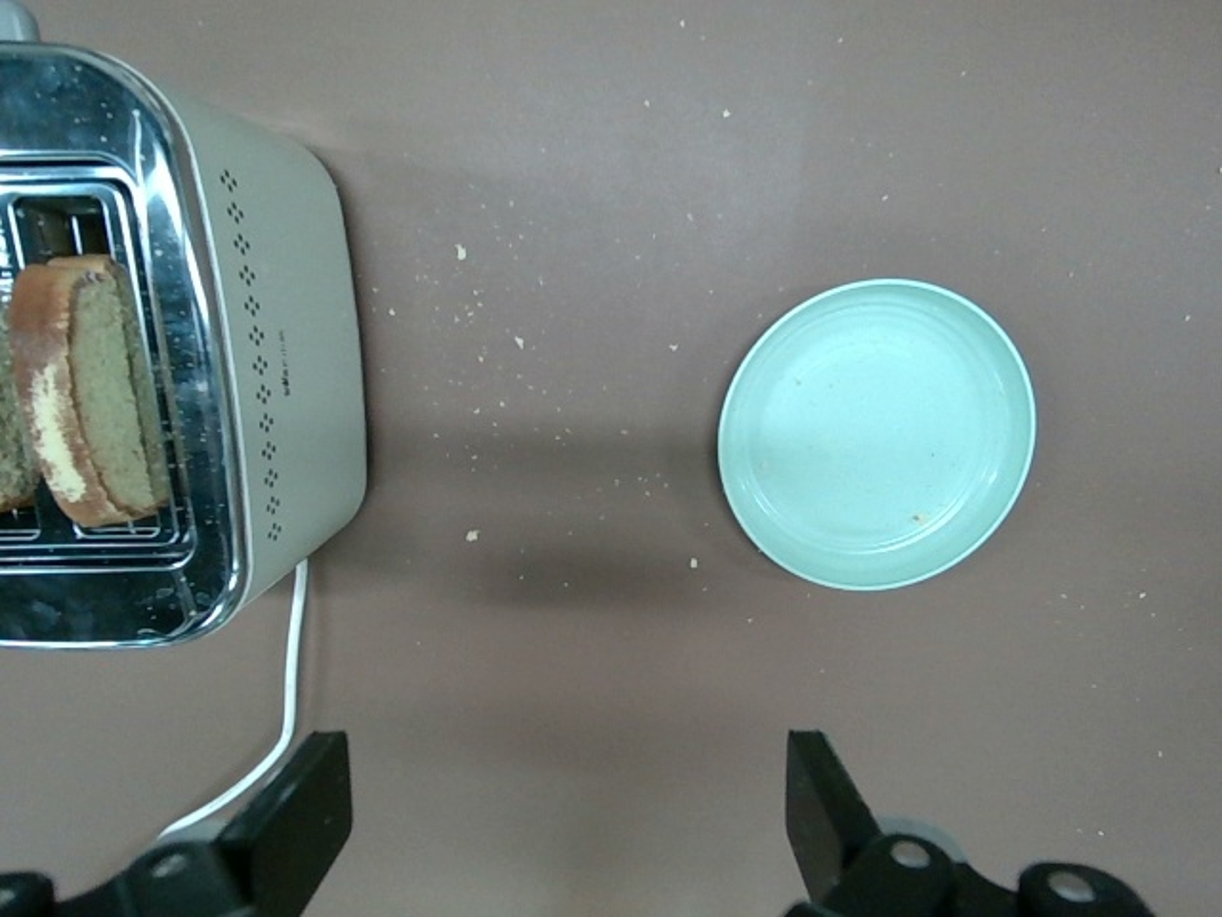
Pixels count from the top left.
Prompt: Judging by true size rather than image size, which is smaller: the mint-green plate near <875, 438> or the bread slice near <86, 392>?
Response: the bread slice

Prompt: The spot occupied by the bread slice near <86, 392> is where the toaster near <218, 214> needs to end up; what move in the camera's left/right, up/down and forward/back directions gets it there? Round it.
Response: left 3 cm, down 8 cm and back 4 cm

Prompt: hey, quick one: if someone slid the toaster near <218, 214> over to the mint-green plate near <875, 438>, would it be getting closer to the camera or farther from it?
Response: farther

Prompt: The bread slice near <86, 392> stays where it is. Does the mint-green plate near <875, 438> need to be moved left or right to reach it?
Response: left

Prompt: To drag the toaster near <218, 214> across to the mint-green plate near <875, 438>, does it go up or down in the image?
Response: down

